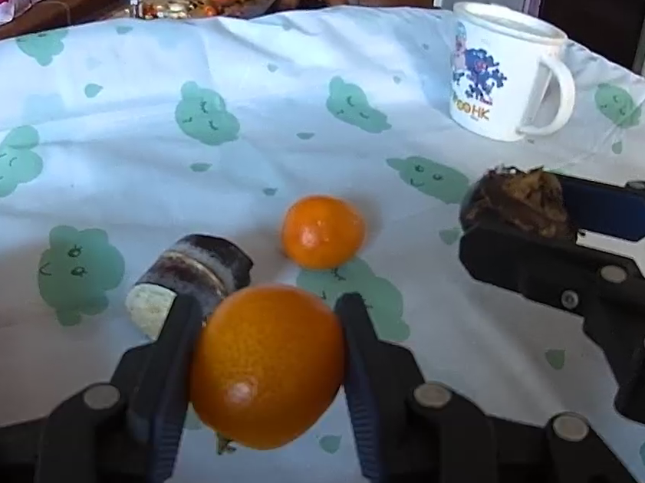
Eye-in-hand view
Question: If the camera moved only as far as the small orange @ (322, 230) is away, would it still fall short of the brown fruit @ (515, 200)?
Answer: no

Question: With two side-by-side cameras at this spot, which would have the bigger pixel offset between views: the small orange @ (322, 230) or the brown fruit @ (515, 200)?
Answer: the brown fruit

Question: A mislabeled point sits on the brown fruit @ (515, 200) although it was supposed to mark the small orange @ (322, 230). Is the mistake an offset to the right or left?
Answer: right

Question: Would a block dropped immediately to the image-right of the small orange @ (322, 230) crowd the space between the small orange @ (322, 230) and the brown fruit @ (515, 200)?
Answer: yes

